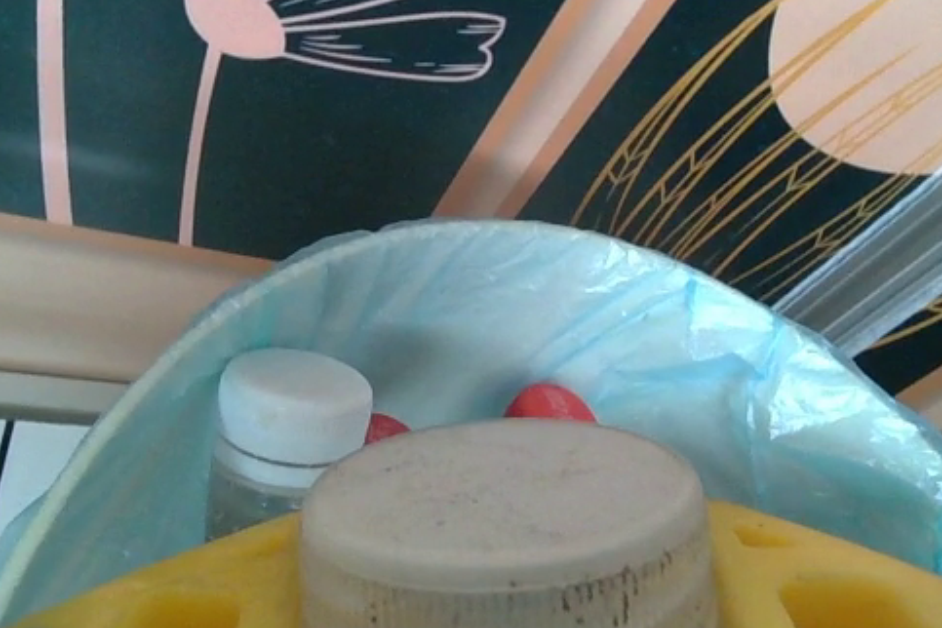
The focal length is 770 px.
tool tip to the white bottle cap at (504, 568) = 3.2 centimetres
